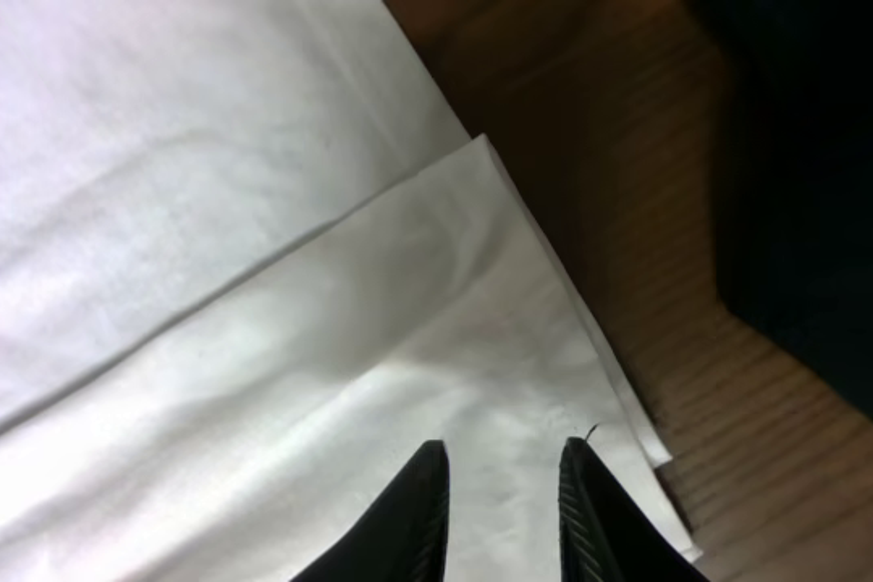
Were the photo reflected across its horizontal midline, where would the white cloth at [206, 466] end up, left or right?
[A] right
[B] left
[B] left
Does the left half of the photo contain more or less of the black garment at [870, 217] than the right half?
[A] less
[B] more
[A] less
